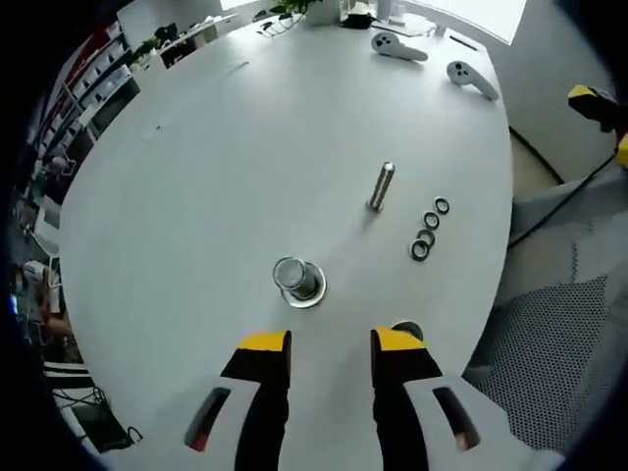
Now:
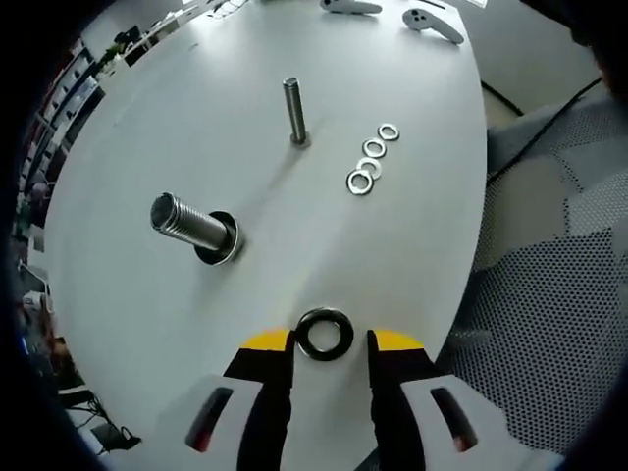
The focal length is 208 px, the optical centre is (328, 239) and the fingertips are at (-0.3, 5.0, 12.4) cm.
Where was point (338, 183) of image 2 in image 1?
[403, 248]
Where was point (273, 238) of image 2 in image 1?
[351, 290]
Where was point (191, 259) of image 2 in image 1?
[272, 295]
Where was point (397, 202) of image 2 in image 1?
[445, 267]
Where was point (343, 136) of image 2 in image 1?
[407, 206]
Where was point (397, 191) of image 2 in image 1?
[447, 258]
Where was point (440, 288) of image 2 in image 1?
[466, 332]
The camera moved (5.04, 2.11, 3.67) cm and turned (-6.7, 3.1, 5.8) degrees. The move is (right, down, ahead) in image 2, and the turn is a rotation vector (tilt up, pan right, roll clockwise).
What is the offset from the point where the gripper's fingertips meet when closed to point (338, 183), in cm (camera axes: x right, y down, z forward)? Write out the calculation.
In image 1: (403, 248)
Lens distortion: too large to triangulate
Depth by eye ≈ 14.6 cm
Right of the camera ≈ 0.7 cm
Down from the camera ≈ -4.1 cm
From the fingertips = (right, down, depth) − fingertips = (0.7, -4.1, 14.6) − (-0.3, 5.0, 12.4) = (1.0, -9.1, 2.2) cm
Would closing now pinch that exact spot? no
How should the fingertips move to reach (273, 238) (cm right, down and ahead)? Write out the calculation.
In image 1: (351, 290)
Lens distortion: small
With the camera's turn undone = (351, 290) rotated by (6.7, -3.1, -5.8) degrees = (343, 263)
Parallax in x = 343 − 273 = 70 px
Pixels from centre = 343 − 328 = 15 px
Depth = (focal length × move right − pixels from centre × move ahead) / parallax = (208 × 5.04 − 15 × 3.67) / 70 = (1048.32 − 55.05) / 70 = 993.27 / 70 = 14.2 cm
Right of the camera = (x − centre x) × depth / focal length = (273 − 328) × 14.2 / 208 = -3.8 cm
Down from the camera = (y − centre y) × depth / focal length = (238 − 239) × 14.2 / 208 = -0.1 cm
From the fingertips = (right, down, depth) − fingertips = (-3.8, -0.1, 14.2) − (-0.3, 5.0, 12.4) = (-3.5, -5.1, 1.8) cm
Would closing now pinch that exact spot? no
